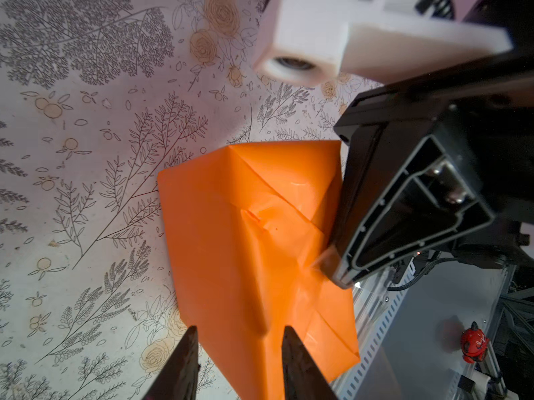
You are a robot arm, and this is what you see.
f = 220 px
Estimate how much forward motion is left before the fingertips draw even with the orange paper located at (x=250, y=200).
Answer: That'd be 2.9 centimetres.
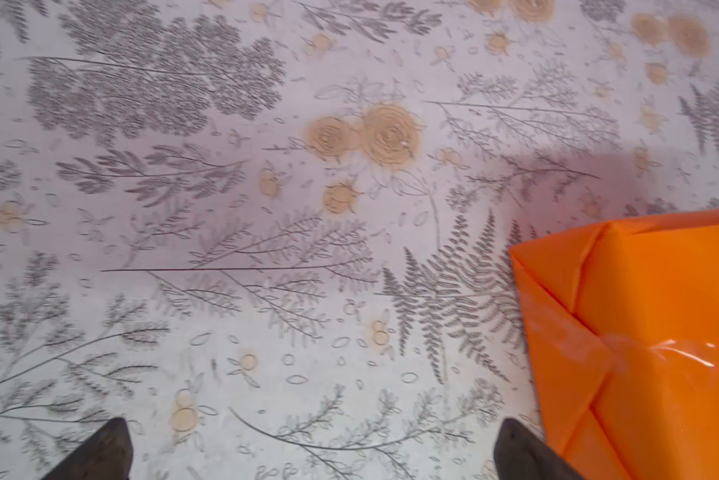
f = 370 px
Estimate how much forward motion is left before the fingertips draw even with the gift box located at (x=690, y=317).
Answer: That'd be 6.6 centimetres.
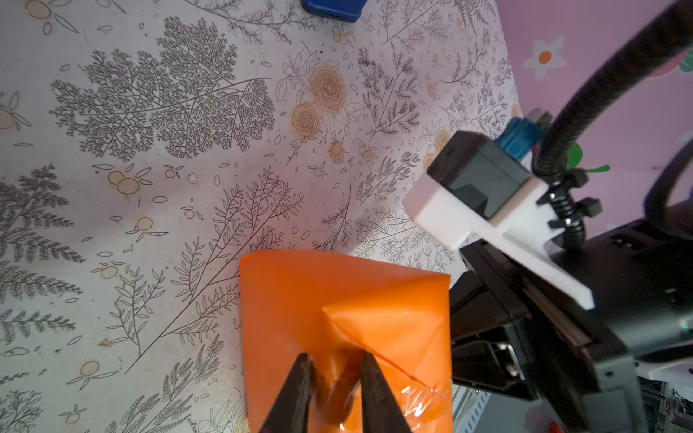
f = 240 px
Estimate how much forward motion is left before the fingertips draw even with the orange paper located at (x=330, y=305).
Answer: That'd be 0.8 centimetres.
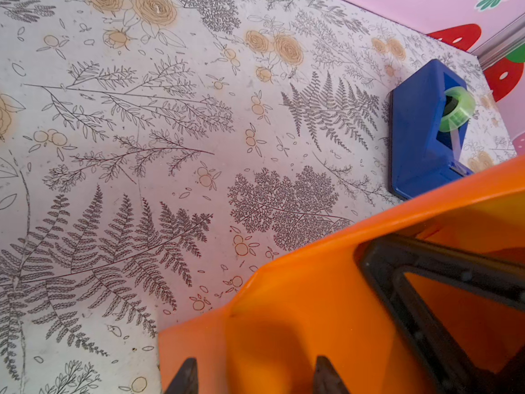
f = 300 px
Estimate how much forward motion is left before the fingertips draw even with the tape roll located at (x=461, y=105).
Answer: That'd be 27.5 centimetres.
